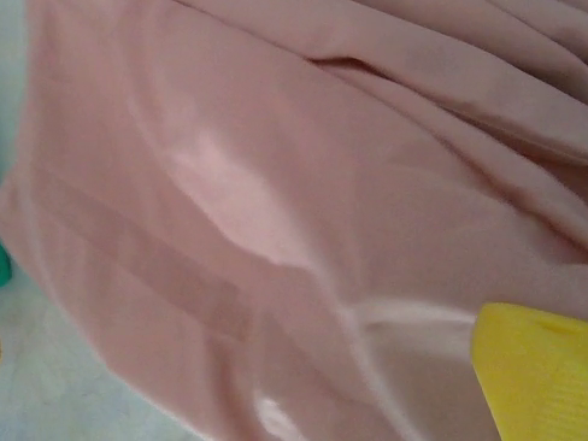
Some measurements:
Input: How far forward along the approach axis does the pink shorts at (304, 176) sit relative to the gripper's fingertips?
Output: Around 4.0 inches to go.
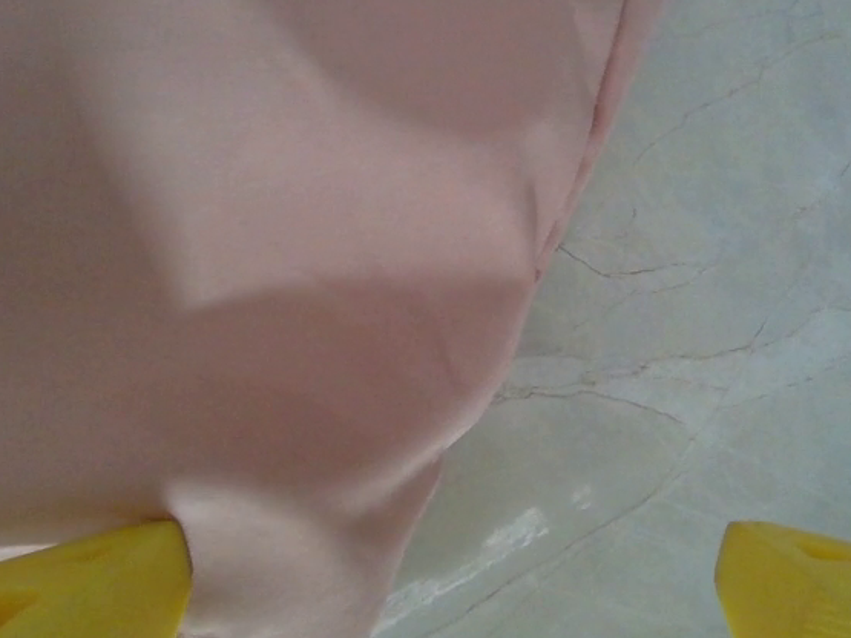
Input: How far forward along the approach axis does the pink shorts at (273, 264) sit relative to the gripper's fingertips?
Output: Around 1.9 inches to go.
